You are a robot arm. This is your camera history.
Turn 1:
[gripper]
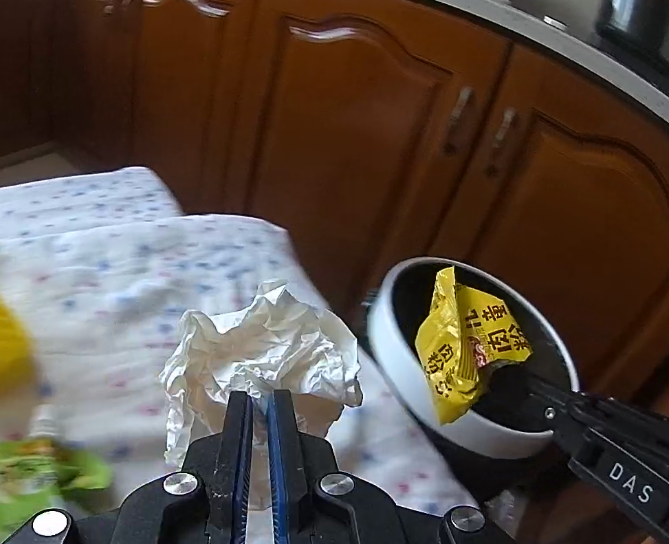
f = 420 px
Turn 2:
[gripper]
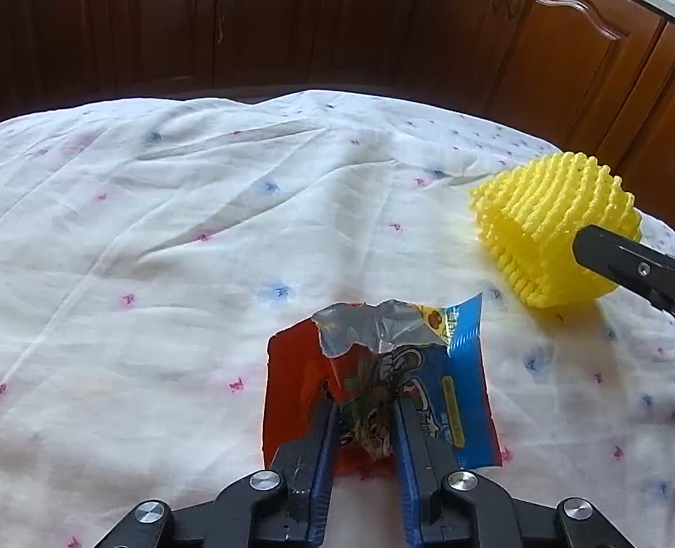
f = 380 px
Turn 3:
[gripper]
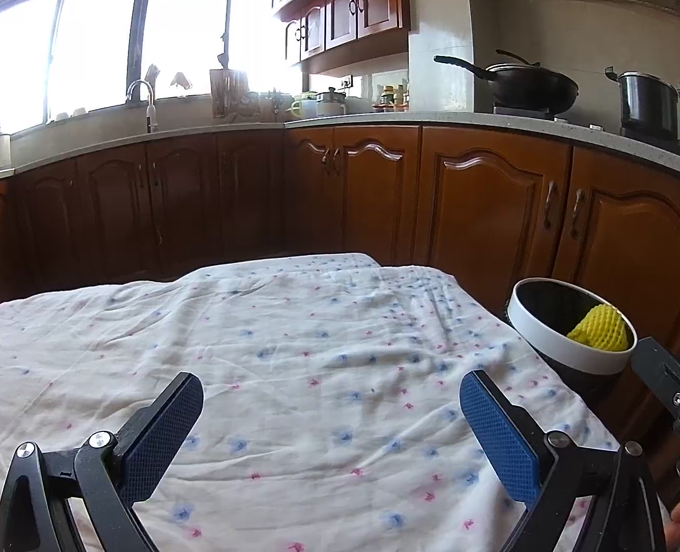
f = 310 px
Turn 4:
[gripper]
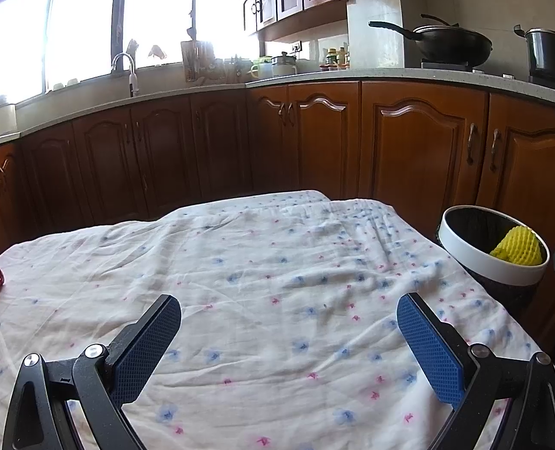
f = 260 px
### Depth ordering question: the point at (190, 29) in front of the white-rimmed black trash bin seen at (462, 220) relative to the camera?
no

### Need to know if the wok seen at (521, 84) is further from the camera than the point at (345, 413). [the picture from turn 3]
yes

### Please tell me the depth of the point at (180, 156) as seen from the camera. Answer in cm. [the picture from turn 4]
Somewhere near 146.3 centimeters.

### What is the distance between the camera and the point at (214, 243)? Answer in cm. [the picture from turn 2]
The point at (214, 243) sits about 18.1 centimeters away.

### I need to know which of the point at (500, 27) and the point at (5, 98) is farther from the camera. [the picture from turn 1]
The farther one is the point at (5, 98).

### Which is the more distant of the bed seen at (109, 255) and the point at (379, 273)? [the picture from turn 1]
My answer is the point at (379, 273).

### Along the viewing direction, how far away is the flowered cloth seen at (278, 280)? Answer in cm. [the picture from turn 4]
Approximately 30.1 centimeters.

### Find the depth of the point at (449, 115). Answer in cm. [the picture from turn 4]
57.4 centimeters or so.

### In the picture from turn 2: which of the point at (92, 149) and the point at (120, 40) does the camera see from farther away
The point at (120, 40) is further.

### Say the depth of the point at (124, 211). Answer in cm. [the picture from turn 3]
120.1 centimeters, roughly.

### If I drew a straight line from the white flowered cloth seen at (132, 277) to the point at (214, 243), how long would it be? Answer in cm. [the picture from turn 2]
I'd say 4.4 centimeters.

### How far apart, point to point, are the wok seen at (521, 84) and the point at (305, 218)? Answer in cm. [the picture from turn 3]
Straight line: 115.3 centimeters.

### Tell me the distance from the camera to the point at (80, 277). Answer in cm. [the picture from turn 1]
Maybe 28.2 centimeters.

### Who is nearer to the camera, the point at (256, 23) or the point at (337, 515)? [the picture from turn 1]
The nearer one is the point at (337, 515).

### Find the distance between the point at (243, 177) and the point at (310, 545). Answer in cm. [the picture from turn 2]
Approximately 19.4 centimeters.

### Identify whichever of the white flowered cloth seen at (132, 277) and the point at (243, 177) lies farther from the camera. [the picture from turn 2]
The farther one is the point at (243, 177).

